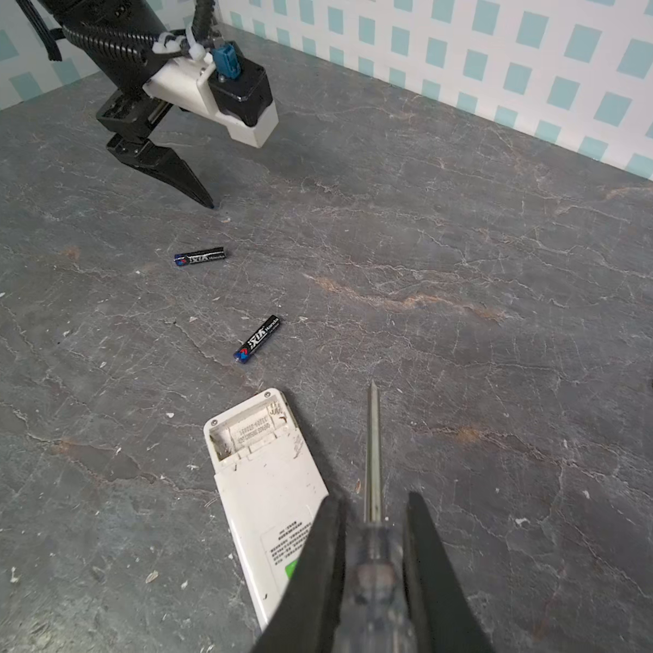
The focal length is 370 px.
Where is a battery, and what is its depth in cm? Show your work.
Location: (273, 322)
Opposite edges: (237, 360), (277, 317)
Span in the image = √((277 - 237)² + (360 - 317)²) = 59 px
Actual span ≈ 4.3 cm
Distance = focal length × actual span / span in the image = 370 × 4.3 / 59 = 27.0 cm
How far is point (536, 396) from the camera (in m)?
0.269
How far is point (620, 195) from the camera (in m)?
0.404
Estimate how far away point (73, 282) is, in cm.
31.8
